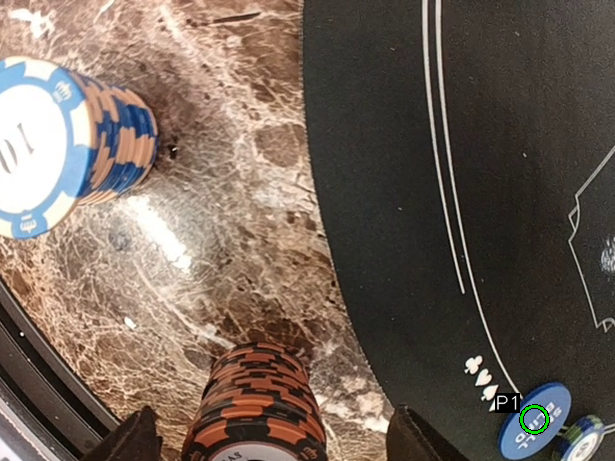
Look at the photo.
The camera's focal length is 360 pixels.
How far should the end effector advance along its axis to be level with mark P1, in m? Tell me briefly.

Still 0.022 meters.

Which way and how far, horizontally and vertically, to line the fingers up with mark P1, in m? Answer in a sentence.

Jog 0.134 meters right and 0.049 meters down.

